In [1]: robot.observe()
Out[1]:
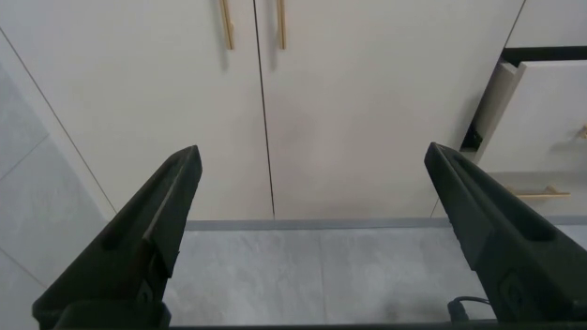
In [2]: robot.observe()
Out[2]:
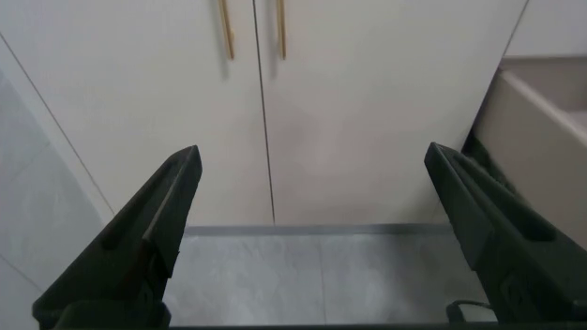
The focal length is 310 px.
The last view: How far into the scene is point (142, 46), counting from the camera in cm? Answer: 43.1
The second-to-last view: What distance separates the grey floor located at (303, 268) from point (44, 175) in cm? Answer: 55.8
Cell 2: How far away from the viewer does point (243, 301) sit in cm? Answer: 70.0
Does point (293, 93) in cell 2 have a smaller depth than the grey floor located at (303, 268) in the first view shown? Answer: yes
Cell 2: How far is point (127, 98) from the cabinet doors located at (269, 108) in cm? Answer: 22.6
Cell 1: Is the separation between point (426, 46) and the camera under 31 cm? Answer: no
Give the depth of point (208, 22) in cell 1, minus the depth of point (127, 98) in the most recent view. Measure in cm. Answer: -6.5
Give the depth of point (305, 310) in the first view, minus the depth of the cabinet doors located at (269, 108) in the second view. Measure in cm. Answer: 16.6
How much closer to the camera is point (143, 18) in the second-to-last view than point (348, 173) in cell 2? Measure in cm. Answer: 19.7
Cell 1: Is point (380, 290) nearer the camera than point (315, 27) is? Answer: no
